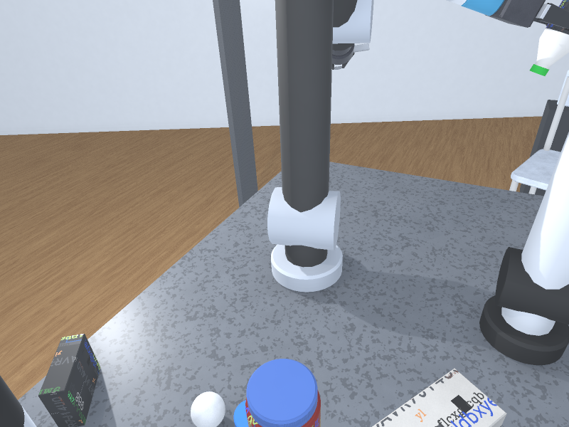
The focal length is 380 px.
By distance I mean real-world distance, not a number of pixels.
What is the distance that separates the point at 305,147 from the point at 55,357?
41.0 centimetres

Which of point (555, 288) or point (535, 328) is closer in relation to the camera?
point (555, 288)

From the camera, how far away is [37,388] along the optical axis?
50.3cm

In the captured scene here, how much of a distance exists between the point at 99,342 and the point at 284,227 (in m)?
0.322

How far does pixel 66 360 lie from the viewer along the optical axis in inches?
17.89

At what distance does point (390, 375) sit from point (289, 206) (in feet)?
0.890

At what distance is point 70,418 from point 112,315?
1.420m

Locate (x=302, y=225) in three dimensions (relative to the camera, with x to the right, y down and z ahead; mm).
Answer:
(28, 18, 579)

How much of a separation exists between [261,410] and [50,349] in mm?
1662

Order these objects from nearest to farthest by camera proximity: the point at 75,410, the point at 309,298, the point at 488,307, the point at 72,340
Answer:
1. the point at 75,410
2. the point at 72,340
3. the point at 488,307
4. the point at 309,298

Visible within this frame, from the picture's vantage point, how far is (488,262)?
0.673 meters

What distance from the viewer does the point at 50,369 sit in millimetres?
445

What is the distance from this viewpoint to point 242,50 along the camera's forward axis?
2.092 metres

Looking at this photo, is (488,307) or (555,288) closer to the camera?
(555,288)

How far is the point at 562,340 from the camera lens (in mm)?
486

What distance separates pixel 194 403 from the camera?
43.7 centimetres

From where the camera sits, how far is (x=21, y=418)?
300mm

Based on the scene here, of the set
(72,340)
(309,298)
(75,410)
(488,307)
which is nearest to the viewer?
(75,410)

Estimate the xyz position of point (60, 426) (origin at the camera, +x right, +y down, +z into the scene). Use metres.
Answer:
(-0.264, 0.252, 0.450)

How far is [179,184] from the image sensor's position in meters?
2.837

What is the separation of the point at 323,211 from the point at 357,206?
0.304 metres

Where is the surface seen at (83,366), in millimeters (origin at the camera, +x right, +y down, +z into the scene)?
(-250, 191, 474)

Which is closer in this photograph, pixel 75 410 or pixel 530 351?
pixel 75 410
